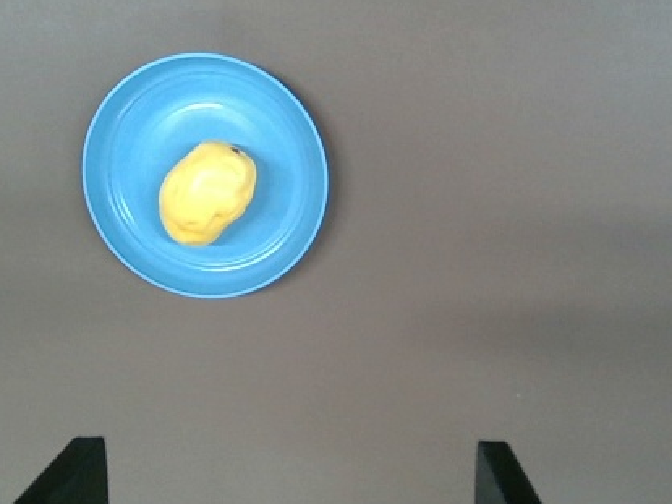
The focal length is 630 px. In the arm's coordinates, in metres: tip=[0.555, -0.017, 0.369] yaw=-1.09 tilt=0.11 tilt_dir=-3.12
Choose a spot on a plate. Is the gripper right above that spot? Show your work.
Plate: at (182, 101)
Where the gripper would land: (342, 203)
Error right in the image ≈ -0.129 m
Error up in the image ≈ 0.085 m
Image right, in the arm's axes = (cos(yaw), sin(yaw)) = (cos(-1.09), sin(-1.09)) = (0.462, -0.887)
Image up, in the arm's axes = (-sin(yaw), cos(yaw)) = (0.887, 0.462)
Move = error right * image right + error up * image up = -0.129 * (0.462, -0.887) + 0.085 * (0.887, 0.462) = (0.016, 0.154) m
Target = tip + move = (0.555, -0.017) + (0.016, 0.154) = (0.571, 0.137) m
Length of the move = sqrt(0.016^2 + 0.154^2) = 0.155 m
Lined up (within 0.02 m)? 0.155 >= 0.02, so no
